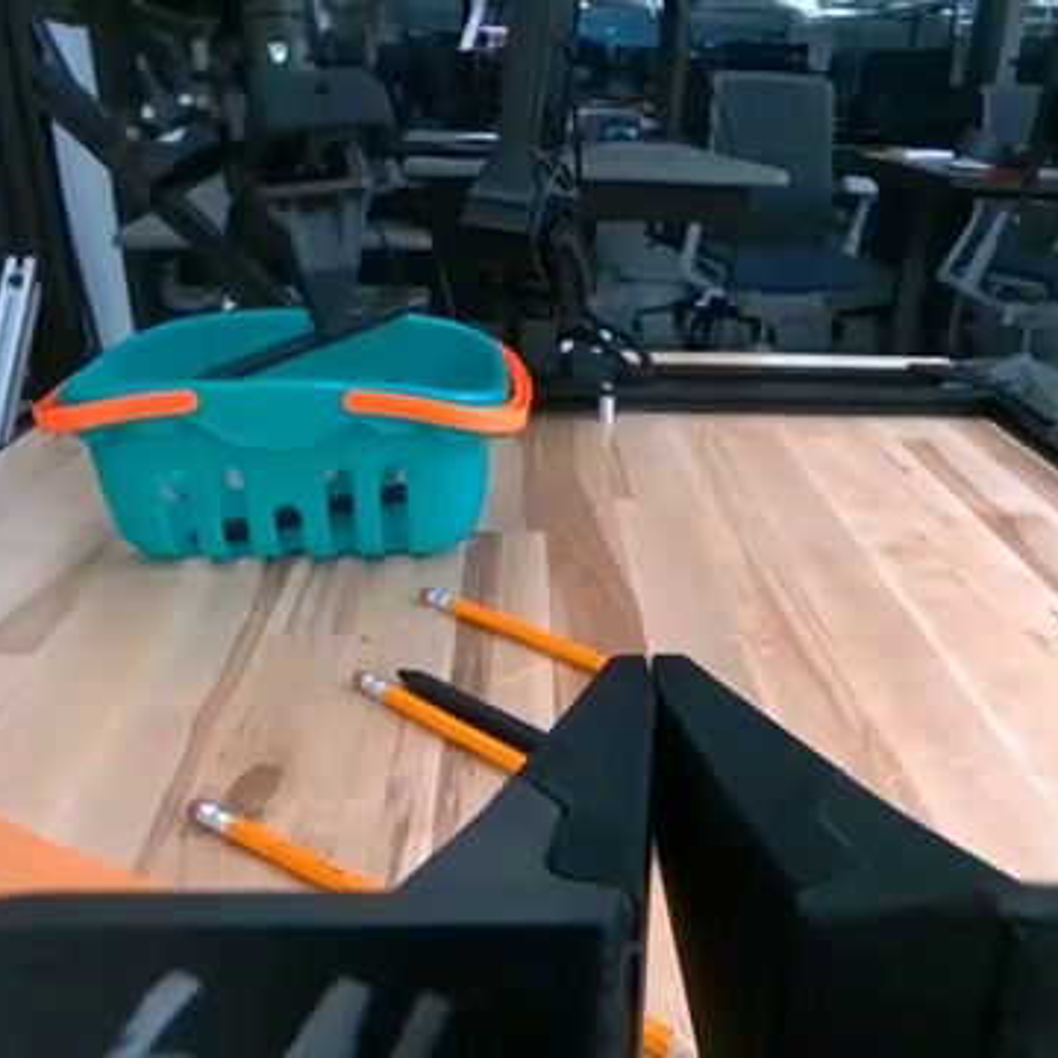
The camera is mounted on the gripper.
1. Where should a robot be, right or left of the teal basket seen at (318,456), to pull it away from the side edge of the picture it's nearest?
a: left b: right
b
2. Suppose two grippers wait at opposite side edges of the image. Which one, left or right, has the shorter reach to the teal basket seen at (318,456)?
a: right b: left
b
